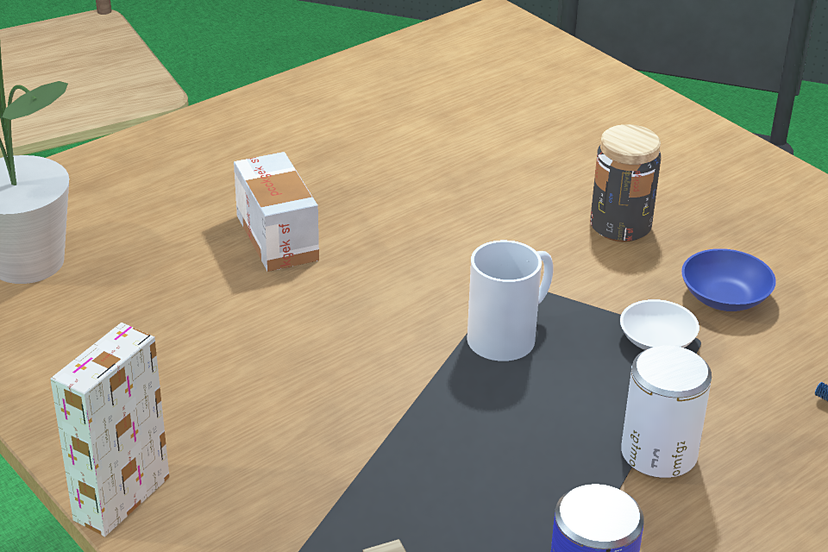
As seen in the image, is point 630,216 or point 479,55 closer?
point 630,216

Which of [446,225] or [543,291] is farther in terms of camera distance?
[446,225]

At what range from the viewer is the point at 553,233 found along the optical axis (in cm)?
179.9

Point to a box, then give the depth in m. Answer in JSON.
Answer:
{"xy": [111, 428], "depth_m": 1.347}

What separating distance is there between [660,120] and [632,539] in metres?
0.874

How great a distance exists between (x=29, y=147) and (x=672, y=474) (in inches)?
59.16

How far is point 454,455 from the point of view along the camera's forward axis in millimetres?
1489

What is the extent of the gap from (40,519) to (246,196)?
100.6cm

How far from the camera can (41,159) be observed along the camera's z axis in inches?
67.42

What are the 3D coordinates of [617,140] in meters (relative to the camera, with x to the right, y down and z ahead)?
(0.230, -0.154, 1.736)

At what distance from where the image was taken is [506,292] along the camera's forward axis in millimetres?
1552

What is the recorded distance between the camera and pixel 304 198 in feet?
5.608

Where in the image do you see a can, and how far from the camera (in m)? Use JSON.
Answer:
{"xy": [665, 411], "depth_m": 1.414}

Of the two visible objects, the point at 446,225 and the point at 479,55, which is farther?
the point at 479,55

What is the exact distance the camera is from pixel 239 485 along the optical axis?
1.454 meters

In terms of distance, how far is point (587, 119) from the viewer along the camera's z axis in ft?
6.593

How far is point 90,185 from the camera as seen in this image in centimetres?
186.3

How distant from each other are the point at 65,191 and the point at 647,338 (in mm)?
646

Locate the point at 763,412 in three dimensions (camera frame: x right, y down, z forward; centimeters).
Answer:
(35.3, 13.8, 155.1)
